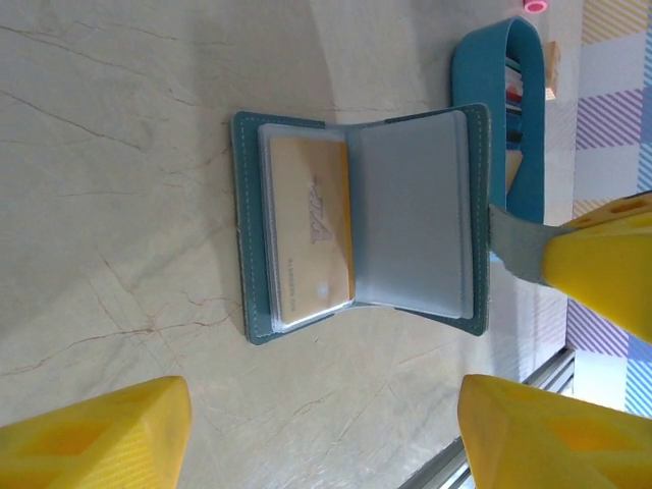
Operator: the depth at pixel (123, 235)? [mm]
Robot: Around 142 mm.
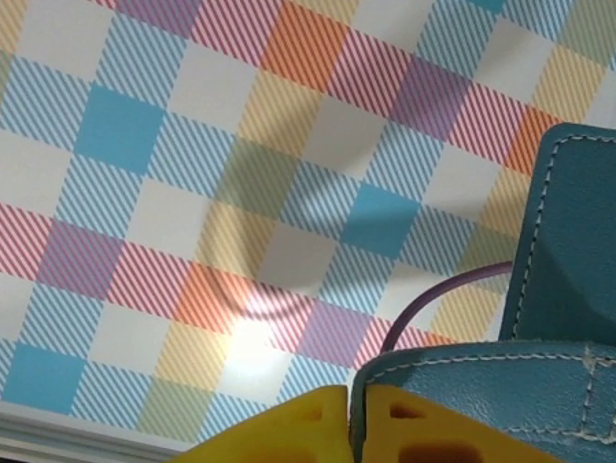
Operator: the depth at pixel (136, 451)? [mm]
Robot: Around 783 mm.
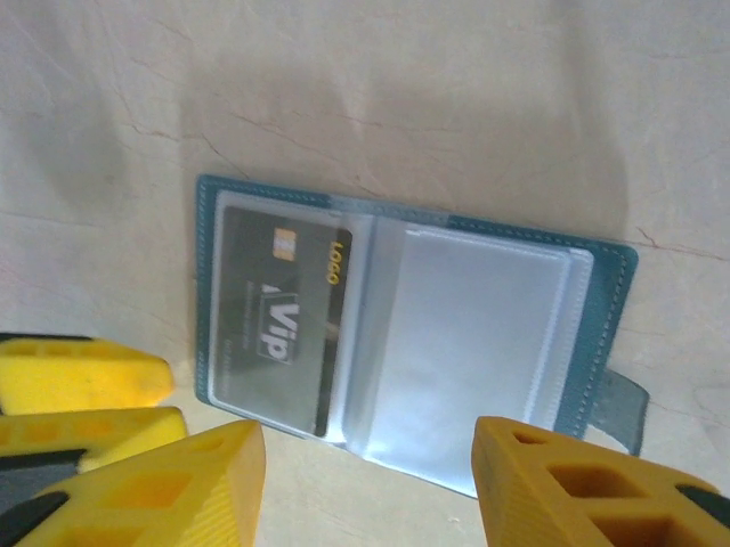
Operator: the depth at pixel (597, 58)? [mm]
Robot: Around 131 mm.
